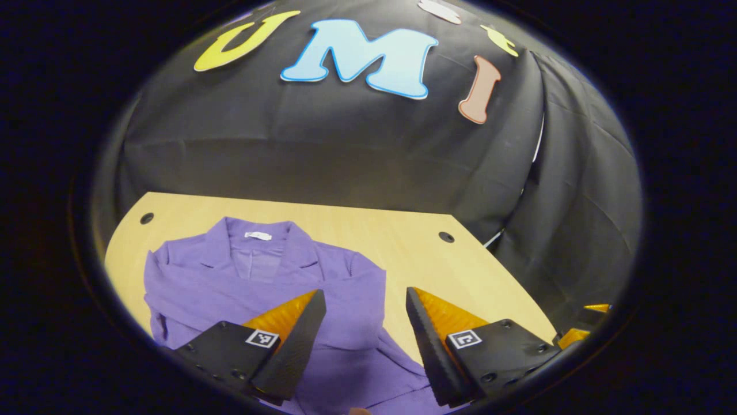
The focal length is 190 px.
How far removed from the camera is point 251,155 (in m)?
0.40

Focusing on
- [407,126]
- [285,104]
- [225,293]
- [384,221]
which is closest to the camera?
[225,293]

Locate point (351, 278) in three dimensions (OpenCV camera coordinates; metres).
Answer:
(-0.029, 0.136, 0.307)

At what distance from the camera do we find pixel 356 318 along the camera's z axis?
0.739ft

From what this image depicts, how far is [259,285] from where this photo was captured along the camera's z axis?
0.24 m

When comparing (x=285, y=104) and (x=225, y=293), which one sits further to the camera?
(x=285, y=104)

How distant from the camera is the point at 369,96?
0.37m

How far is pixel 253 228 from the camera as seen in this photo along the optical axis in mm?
350

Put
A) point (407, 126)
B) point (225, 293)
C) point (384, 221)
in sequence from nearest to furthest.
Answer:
point (225, 293), point (407, 126), point (384, 221)

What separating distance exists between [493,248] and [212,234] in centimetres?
103.2

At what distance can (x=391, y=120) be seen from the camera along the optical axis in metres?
0.42

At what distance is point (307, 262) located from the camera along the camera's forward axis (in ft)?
1.04

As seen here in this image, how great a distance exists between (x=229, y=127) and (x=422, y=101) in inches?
20.62

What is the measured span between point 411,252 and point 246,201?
0.48 m

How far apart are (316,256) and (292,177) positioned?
0.26 m

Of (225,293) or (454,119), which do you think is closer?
(225,293)

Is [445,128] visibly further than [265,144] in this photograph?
Yes

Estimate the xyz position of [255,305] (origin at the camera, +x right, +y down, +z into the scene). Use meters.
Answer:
(-0.159, 0.152, 0.191)

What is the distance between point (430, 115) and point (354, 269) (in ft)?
1.58

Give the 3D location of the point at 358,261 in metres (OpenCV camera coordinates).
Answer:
(-0.019, 0.115, 0.355)

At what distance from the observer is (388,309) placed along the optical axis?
10.45 inches

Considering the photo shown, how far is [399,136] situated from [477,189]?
38.3 cm

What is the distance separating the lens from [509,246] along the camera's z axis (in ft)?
2.04
